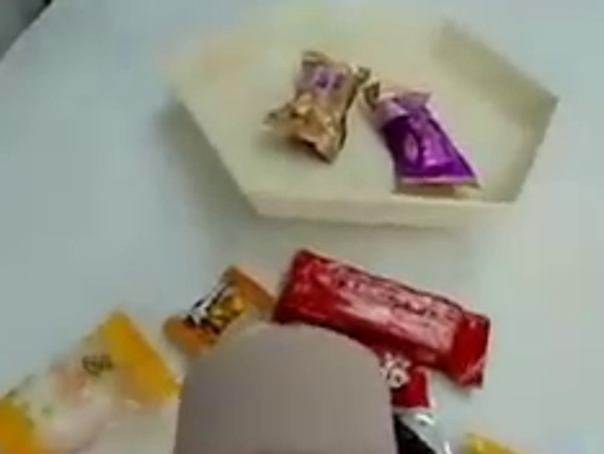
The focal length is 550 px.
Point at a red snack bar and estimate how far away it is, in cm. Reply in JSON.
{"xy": [391, 315], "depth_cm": 20.9}
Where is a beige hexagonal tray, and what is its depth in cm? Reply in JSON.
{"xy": [236, 76], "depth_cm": 31.3}
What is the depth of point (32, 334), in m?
0.216
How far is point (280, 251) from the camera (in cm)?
24.6
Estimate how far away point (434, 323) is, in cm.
20.8
